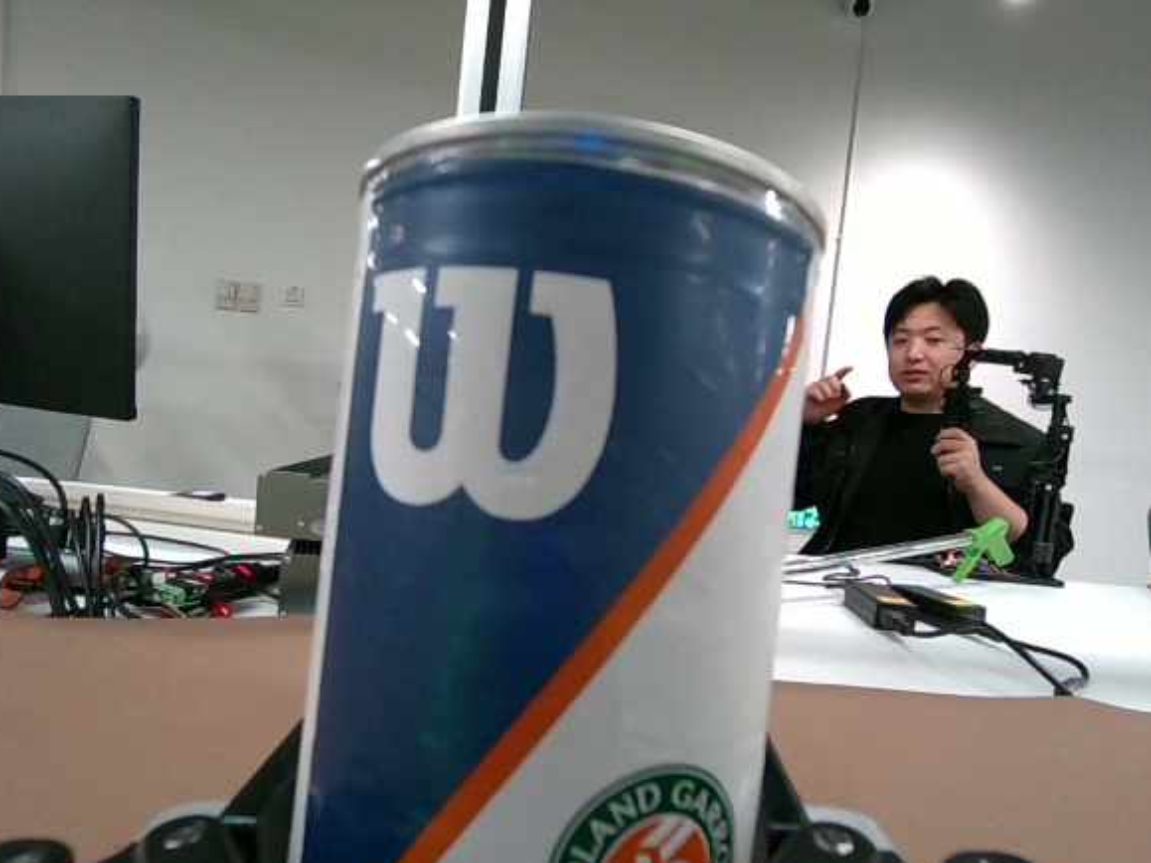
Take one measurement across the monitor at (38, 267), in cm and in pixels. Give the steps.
Real size ≈ 30.8 cm
Edge pixels: (38, 96), (38, 408)
Size in pixels = 408 - 96 = 312 px
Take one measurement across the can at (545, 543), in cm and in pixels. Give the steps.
Real size ≈ 6.3 cm
Edge pixels: (329, 520), (778, 569)
Size in pixels = √((778 - 329)² + (569 - 520)²) = 452 px
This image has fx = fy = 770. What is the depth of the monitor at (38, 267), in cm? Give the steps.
Distance = focal length · real size / size in pixels = 770 · 30.8 / 312 = 76.0 cm
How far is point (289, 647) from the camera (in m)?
0.514
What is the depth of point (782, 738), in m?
0.472
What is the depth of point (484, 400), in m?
0.095
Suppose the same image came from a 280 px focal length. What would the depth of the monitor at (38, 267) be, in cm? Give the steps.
Distance = focal length · real size / size in pixels = 280 · 30.8 / 312 = 27.6 cm
